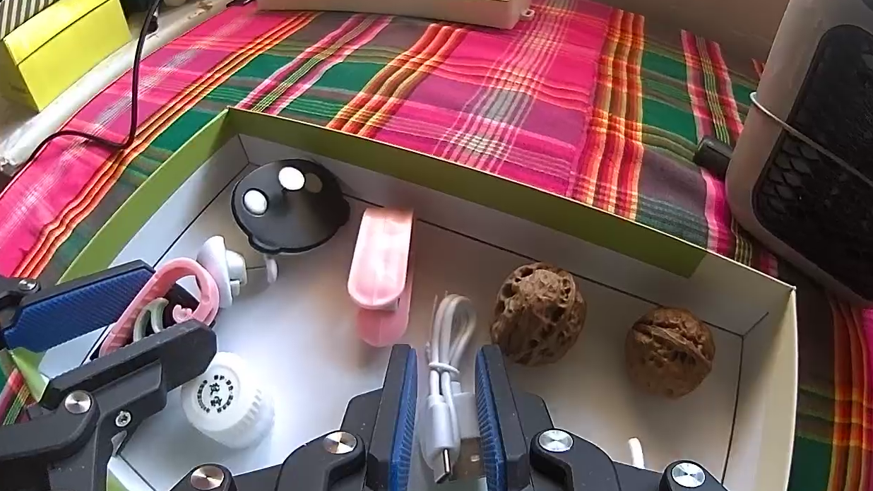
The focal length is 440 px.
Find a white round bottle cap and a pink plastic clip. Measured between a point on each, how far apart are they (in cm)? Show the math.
White round bottle cap: pixel (226, 405), depth ≈ 10.8 cm
Pink plastic clip: pixel (379, 283), depth ≈ 12.6 cm
Gap in the image plane ≈ 5.5 cm
Depth gap = 12.6 − 10.8 = 1.8 cm
Straight-line distance = √(gap in the image plane² + depth gap²) = √(5.5² + 1.8²) = 5.8 cm
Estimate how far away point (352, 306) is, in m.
0.15
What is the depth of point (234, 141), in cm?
18.2
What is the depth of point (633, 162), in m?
0.20
